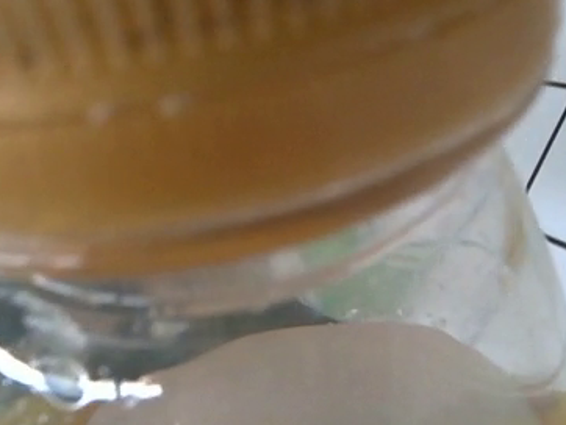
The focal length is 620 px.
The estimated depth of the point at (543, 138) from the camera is 41 cm.
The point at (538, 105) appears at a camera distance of 42 cm.
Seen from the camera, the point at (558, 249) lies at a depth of 37 cm.
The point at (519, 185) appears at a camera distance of 41 cm.
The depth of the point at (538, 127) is 42 cm.
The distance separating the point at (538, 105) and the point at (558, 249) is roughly 11 cm.
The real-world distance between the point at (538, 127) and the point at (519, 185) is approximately 4 cm.
